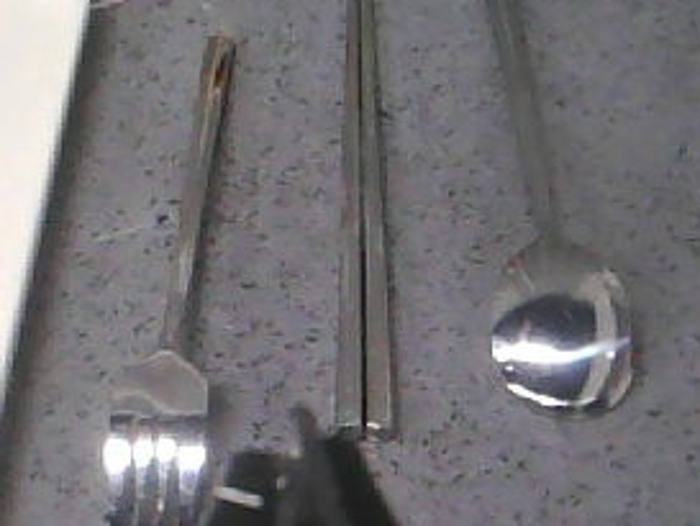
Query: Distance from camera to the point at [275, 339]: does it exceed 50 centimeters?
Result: no
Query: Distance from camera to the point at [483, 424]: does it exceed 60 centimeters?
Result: no
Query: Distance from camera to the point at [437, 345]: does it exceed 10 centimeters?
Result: yes
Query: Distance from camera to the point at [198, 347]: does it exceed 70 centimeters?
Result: no
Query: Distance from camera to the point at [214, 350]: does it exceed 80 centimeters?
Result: no
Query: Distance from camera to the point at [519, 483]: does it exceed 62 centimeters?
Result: no
